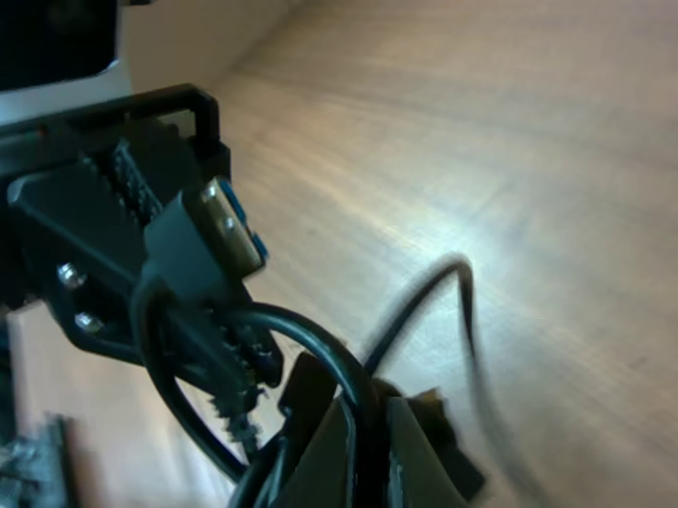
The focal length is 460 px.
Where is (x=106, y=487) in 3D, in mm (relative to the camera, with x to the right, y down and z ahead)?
(-204, 207, 418)

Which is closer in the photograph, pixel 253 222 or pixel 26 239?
pixel 26 239

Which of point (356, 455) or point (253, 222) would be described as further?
point (253, 222)

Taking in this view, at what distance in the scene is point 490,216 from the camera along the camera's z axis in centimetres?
35.4

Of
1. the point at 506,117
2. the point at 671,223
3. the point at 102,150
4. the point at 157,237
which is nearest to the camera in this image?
the point at 157,237

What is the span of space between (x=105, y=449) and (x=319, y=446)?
46.0cm

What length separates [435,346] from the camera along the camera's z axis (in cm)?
32.0

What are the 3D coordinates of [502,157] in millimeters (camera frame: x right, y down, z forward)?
(140, -83, 381)

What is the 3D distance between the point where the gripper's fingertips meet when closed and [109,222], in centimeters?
8.3

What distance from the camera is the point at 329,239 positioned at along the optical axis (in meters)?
0.439

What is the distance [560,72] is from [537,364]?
0.900ft

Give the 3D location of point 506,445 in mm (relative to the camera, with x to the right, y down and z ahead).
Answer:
(98, 112, 261)

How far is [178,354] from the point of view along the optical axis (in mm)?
124

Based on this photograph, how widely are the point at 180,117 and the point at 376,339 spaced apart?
0.232 metres

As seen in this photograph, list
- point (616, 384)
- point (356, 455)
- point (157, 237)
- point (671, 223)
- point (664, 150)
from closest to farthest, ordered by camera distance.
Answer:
point (356, 455) < point (157, 237) < point (616, 384) < point (671, 223) < point (664, 150)

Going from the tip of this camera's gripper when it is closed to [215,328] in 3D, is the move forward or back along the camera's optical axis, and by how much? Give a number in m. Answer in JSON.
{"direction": "forward", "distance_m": 0.021}

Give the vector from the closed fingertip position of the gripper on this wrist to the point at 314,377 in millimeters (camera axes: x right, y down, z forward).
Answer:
(-13, -3, 25)

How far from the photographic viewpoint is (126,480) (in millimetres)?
410

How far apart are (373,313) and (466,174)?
0.146 meters

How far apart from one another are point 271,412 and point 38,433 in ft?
0.908

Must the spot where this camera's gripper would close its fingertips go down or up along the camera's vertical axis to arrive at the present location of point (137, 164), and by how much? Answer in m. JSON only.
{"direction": "up", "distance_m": 0.060}

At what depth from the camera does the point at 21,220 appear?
0.121 m

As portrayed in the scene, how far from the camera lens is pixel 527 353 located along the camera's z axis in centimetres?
28.3

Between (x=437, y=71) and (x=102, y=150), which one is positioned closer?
(x=102, y=150)

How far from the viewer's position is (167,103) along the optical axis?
0.160m

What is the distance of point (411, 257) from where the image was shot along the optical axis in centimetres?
37.4

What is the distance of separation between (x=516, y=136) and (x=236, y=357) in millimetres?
348
